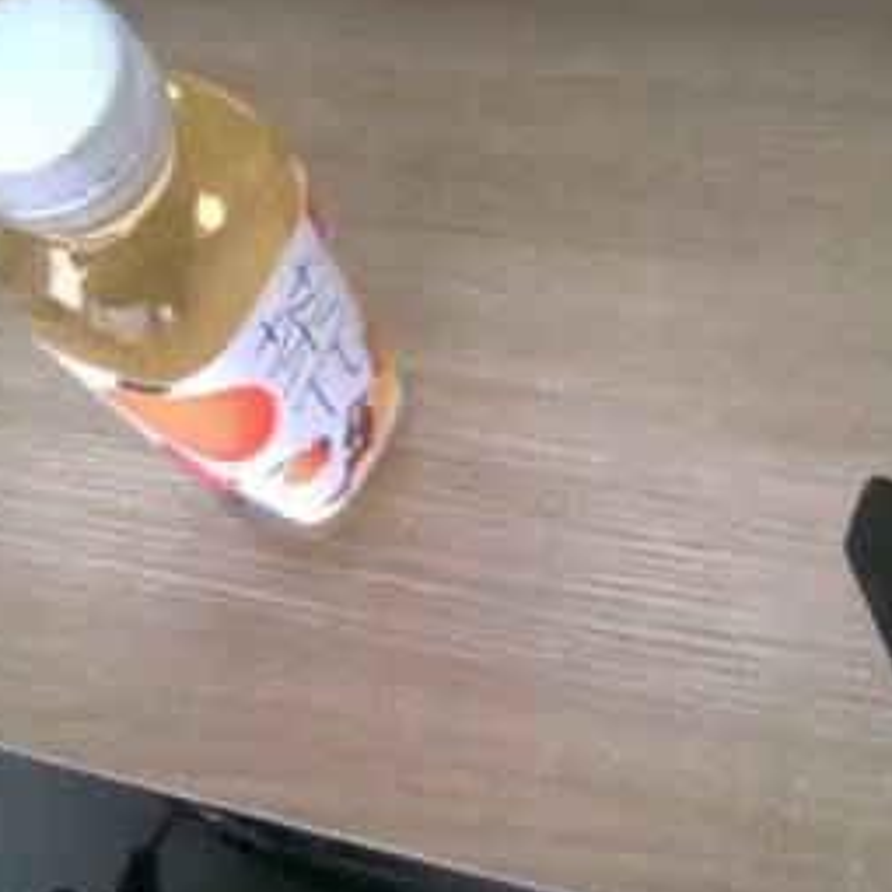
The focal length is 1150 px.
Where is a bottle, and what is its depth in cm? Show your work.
Position in the image: (159, 260)
Endpoints: (63, 365), (271, 128)
Span in pixels = sqrt((271 - 63)^2 + (365 - 128)^2) = 315 px
Actual span: about 6.6 cm
Distance from the camera = focal length * actual span / span in pixels = 1150 * 6.6 / 315 = 24.1 cm
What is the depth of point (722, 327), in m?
0.355
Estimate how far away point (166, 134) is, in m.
0.210
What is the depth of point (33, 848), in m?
1.109
